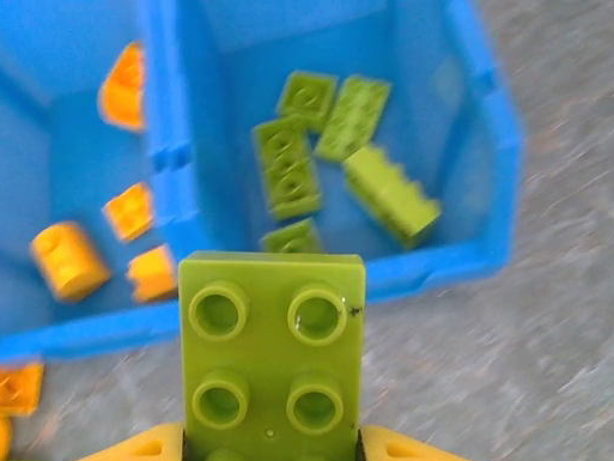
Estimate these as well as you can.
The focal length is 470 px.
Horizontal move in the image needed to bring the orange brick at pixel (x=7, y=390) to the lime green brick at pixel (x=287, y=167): right.
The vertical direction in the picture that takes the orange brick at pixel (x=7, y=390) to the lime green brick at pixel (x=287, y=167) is up.
